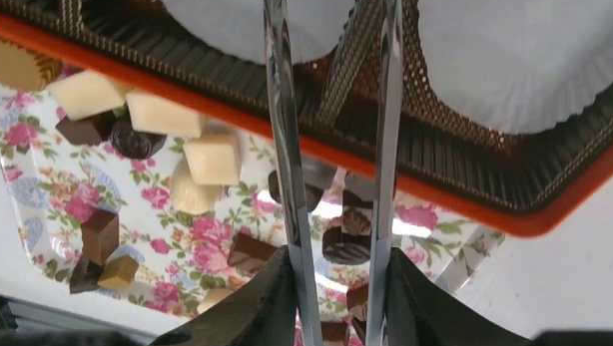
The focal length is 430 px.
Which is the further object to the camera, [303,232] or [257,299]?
[303,232]

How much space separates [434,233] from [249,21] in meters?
0.162

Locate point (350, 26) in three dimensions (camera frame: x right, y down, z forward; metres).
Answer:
(0.016, -0.052, 0.156)

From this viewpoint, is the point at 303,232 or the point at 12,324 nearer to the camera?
the point at 303,232

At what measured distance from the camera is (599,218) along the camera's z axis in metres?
0.234

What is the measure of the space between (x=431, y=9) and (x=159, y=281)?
0.285 meters

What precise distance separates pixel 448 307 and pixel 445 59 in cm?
13.7

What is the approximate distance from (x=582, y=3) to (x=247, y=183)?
19.2 centimetres

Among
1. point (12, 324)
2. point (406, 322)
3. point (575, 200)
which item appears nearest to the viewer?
point (406, 322)

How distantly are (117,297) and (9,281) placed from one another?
119 mm

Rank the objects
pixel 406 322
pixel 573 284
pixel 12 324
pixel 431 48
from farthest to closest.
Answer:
pixel 12 324 > pixel 573 284 > pixel 431 48 > pixel 406 322

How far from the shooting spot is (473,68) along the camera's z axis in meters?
0.190

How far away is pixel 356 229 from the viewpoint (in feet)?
0.830

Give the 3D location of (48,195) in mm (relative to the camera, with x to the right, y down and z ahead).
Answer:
(-176, 16, 310)

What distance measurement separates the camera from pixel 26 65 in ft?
0.734

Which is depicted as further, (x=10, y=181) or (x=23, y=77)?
(x=10, y=181)

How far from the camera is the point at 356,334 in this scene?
346 mm

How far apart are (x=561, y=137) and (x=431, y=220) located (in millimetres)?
97

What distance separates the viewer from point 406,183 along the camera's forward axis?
0.592 feet

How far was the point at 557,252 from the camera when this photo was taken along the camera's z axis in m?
0.255

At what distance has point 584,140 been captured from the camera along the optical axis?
0.539 feet

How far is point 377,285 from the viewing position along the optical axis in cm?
12.6

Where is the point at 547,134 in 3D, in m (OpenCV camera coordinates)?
(0.108, -0.018, 0.185)
